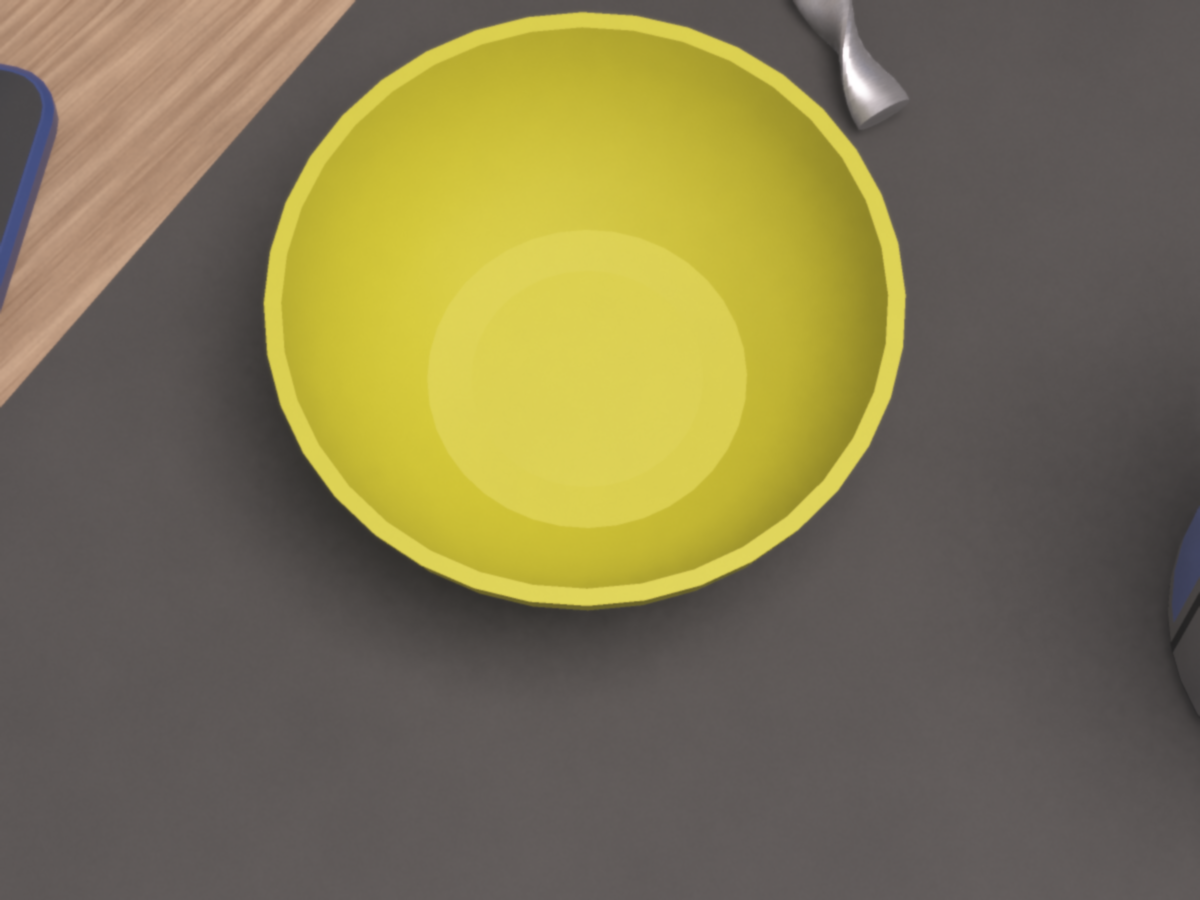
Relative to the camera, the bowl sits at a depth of 24 inches.
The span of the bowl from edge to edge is 4 inches.
